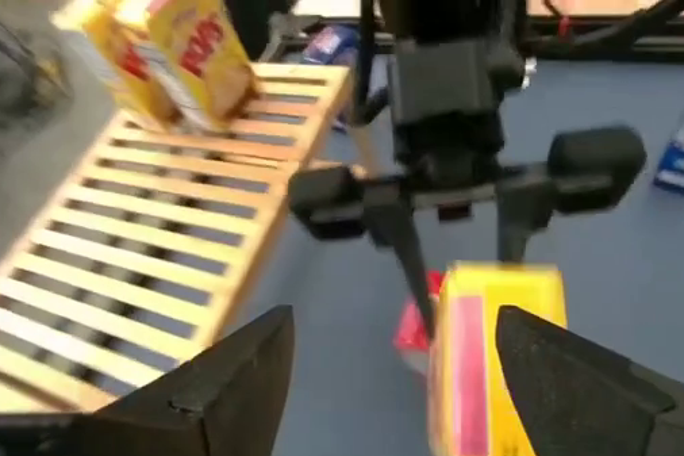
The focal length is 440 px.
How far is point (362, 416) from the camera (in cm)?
42.7
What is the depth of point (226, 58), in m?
0.405
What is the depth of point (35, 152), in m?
2.327
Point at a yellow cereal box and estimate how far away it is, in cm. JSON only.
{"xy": [183, 34], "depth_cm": 36.0}
